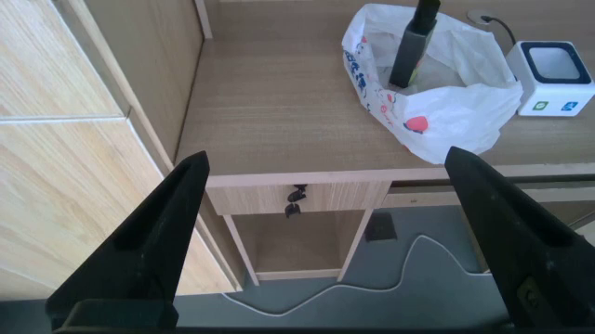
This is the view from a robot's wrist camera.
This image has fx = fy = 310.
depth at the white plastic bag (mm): 375
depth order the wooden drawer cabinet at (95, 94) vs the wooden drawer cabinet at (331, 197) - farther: wooden drawer cabinet at (331, 197)
